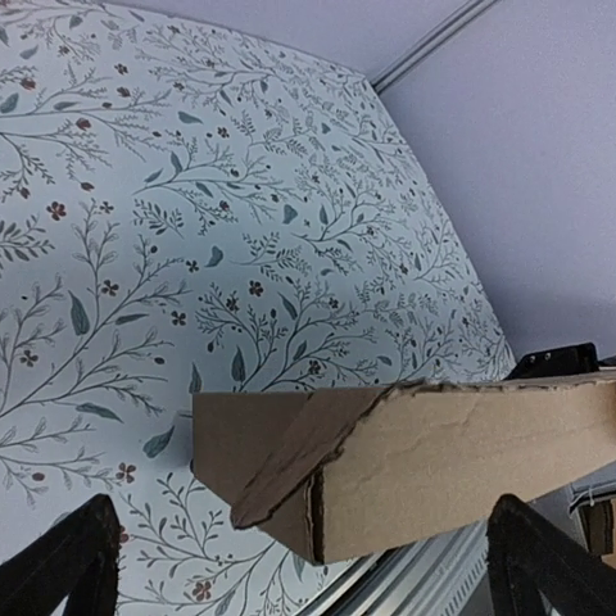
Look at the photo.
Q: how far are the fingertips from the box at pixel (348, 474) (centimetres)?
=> 4.6 centimetres
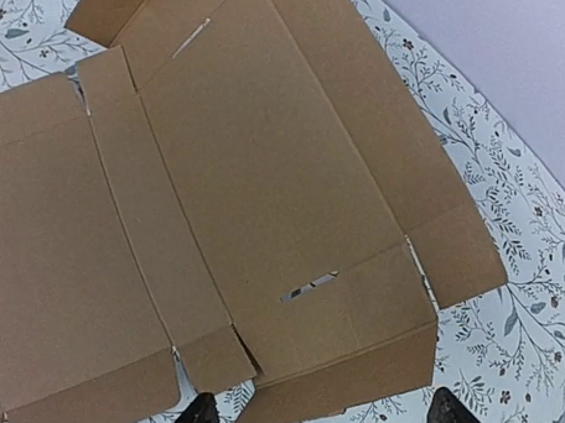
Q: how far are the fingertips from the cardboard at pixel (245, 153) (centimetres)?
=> 27.5 centimetres
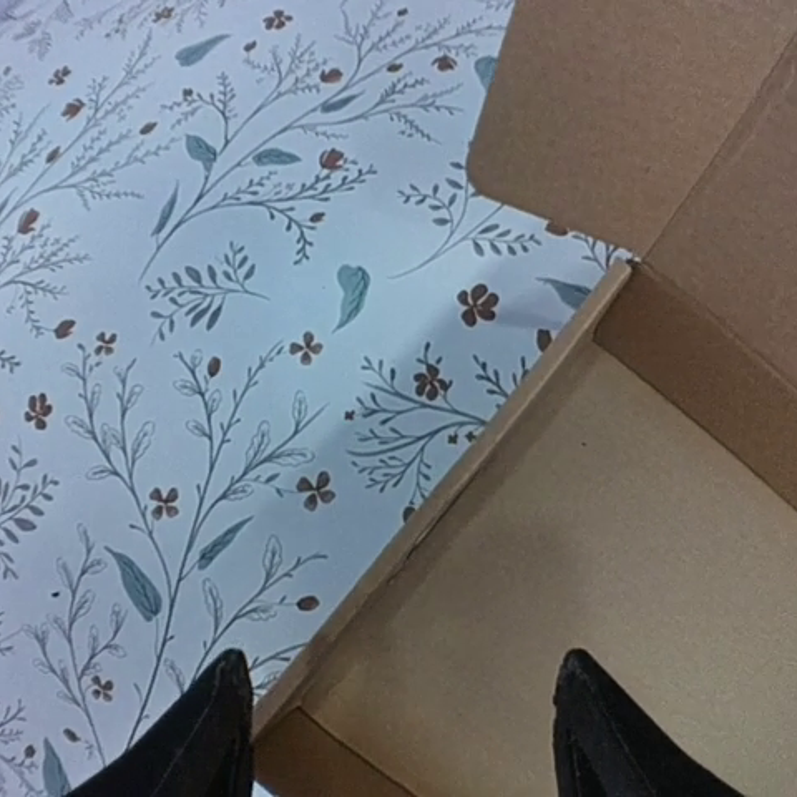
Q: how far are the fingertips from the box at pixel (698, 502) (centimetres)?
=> 15.0 centimetres
